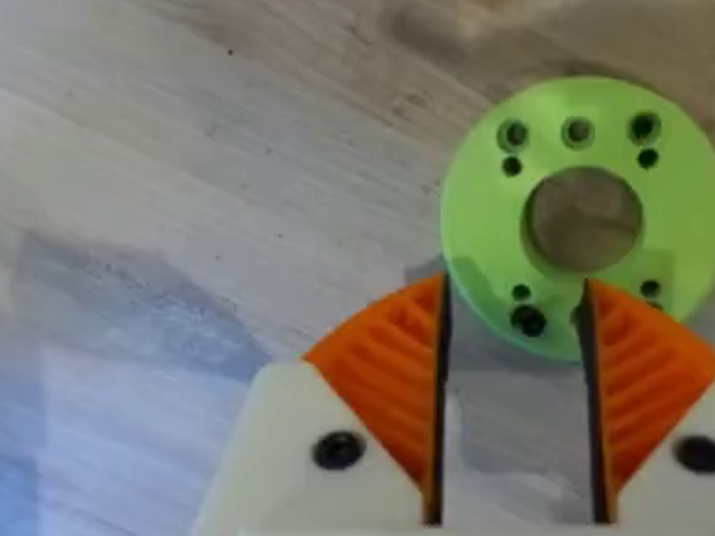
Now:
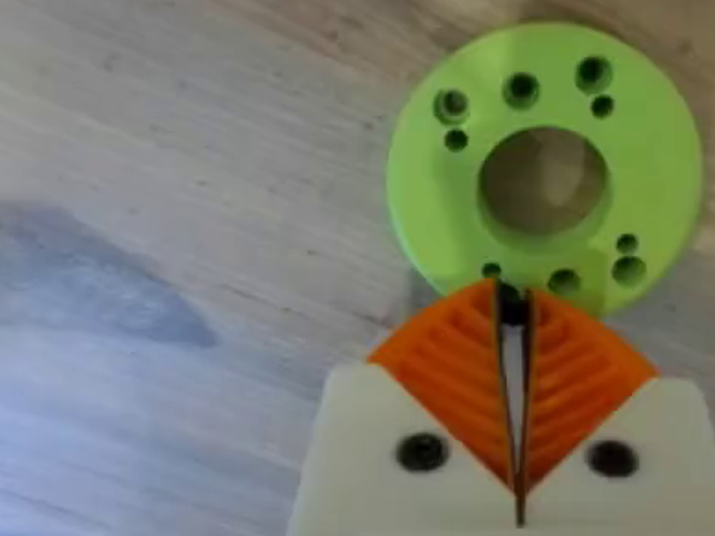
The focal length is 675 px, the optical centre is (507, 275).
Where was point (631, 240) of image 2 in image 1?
[656, 286]
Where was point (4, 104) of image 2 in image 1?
[125, 163]
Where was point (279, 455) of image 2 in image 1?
hidden
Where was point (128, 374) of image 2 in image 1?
[199, 406]
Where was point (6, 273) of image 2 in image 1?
[108, 309]
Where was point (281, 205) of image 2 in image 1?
[344, 257]
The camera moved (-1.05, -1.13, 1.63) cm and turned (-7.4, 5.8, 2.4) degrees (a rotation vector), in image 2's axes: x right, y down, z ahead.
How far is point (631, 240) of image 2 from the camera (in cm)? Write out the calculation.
Same point in image 1: (656, 286)
Lens distortion: small
With the camera's turn undone = (656, 286) rotated by (7.4, -5.8, -2.4) degrees = (585, 194)
Parallax in x = 585 - 631 = -46 px
Pixels from centre = 585 - 507 = 78 px
Depth = (focal length * move right - pixels from centre * move ahead) / parallax = (675 * (-1.05) - 78 * 1.63) / (-46) = (-708.75 - 127.14) / (-46) = -835.89 / (-46) = 18.2 cm
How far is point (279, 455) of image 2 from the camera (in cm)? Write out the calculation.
Same point in image 1: hidden, so can't triangulate
Depth by eye ≈ 24.8 cm
